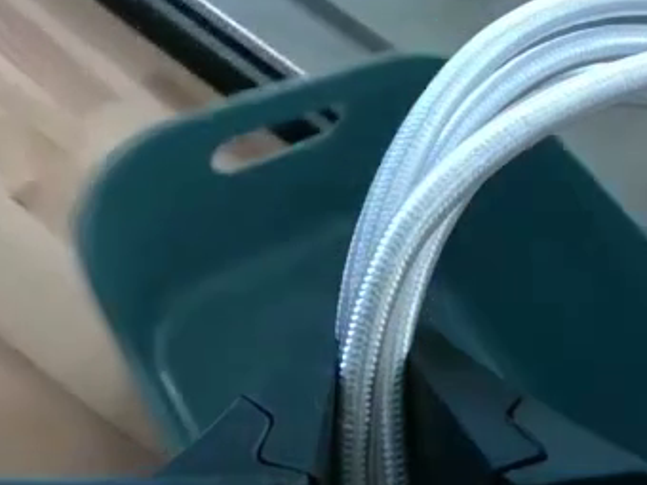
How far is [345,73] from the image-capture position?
189 millimetres

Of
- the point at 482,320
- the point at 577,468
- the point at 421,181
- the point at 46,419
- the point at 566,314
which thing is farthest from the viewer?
the point at 482,320

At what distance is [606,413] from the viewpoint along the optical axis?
21.6 centimetres

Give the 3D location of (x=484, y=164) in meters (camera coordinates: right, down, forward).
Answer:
(0.023, -0.011, 0.089)

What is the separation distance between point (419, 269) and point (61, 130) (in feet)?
0.67

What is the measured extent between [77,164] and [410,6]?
1.68 m

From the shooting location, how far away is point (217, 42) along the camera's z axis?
0.28 m

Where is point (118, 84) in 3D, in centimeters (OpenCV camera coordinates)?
(-8.9, -6.9, 26.9)

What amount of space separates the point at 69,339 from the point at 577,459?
181 millimetres

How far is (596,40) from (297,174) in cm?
12.2

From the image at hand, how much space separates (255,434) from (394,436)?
0.03 meters

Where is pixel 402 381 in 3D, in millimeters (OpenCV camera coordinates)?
(12, 20, 91)

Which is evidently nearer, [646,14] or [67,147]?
[646,14]

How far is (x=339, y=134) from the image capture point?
0.21 m

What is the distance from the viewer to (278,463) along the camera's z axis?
0.196ft

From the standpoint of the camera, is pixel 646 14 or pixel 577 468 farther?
pixel 646 14

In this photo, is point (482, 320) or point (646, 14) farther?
point (482, 320)

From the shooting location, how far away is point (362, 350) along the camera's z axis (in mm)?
89

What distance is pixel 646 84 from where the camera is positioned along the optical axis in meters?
0.09

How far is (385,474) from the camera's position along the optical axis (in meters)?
0.09

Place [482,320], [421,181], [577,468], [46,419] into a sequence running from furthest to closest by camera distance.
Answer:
[482,320] > [46,419] > [421,181] > [577,468]

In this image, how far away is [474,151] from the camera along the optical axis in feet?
0.29

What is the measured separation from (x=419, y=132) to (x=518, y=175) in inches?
5.13
